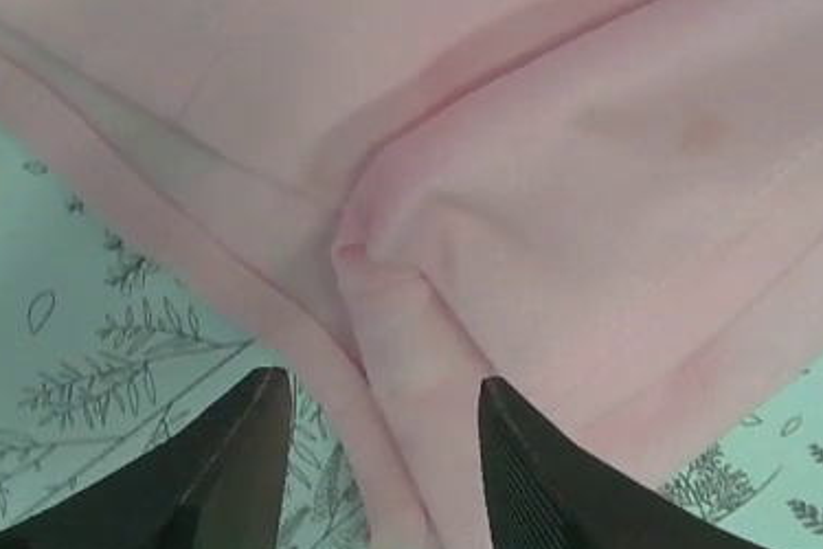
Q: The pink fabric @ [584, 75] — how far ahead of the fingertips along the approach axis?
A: 6.2 centimeters
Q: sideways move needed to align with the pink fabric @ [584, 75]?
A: 4.1 centimeters right
